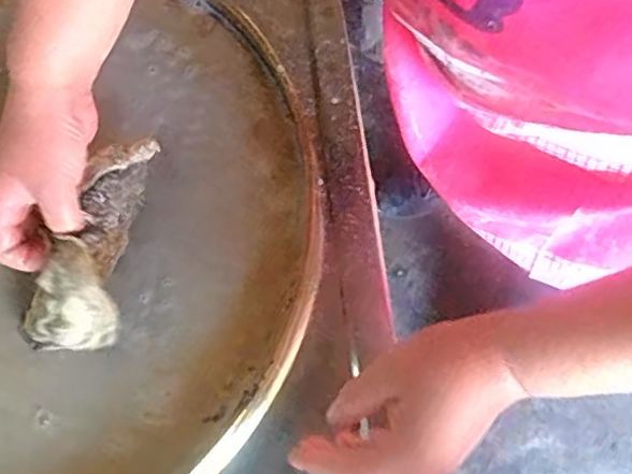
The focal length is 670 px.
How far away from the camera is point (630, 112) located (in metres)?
0.293

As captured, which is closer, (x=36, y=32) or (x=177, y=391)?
(x=36, y=32)

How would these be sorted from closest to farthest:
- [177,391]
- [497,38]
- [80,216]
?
[497,38], [80,216], [177,391]

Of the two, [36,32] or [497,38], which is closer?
[497,38]

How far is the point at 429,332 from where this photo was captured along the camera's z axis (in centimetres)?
40.7

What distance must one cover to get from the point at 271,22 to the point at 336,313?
268 mm

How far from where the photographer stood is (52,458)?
1.564 ft

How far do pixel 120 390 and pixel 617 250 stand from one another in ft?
1.581

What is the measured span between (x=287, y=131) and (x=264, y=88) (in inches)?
1.69

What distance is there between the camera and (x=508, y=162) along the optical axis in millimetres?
651

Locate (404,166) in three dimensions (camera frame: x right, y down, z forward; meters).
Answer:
(0.115, -0.097, 0.904)

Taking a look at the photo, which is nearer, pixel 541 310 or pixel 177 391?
pixel 541 310

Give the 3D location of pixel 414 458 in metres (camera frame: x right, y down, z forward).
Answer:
(0.053, 0.121, 0.394)

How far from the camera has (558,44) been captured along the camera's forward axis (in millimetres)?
267

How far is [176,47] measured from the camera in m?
0.577

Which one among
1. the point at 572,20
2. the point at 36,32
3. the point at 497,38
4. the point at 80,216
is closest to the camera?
the point at 572,20

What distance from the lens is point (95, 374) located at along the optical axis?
19.50 inches

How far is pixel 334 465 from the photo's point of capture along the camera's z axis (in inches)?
16.45

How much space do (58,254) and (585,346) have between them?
310 mm

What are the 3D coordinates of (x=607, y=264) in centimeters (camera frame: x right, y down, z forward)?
(28.6, 2.5, 70.1)

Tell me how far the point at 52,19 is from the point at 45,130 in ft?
0.225

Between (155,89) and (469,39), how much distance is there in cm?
33.5

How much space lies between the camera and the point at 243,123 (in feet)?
1.814
